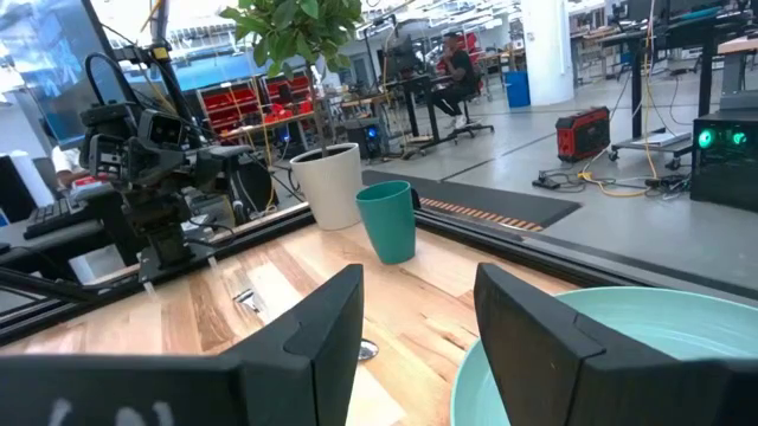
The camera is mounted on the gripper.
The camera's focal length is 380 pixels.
Operator: Roughly how long would you say the teal cup seen at x=385, y=202 is? Use a full sentence.
Robot: Along its longest axis, the teal cup seen at x=385, y=202 measures 11.8cm.
Operator: Jaw opening for the teal cup seen at x=385, y=202? Use a full sentence.
Robot: In reality, the teal cup seen at x=385, y=202 is 6.8cm wide.
Operator: Estimate depth: the teal cup seen at x=385, y=202. Use a full sentence.
Robot: The camera's distance to the teal cup seen at x=385, y=202 comes out to 50.4cm.
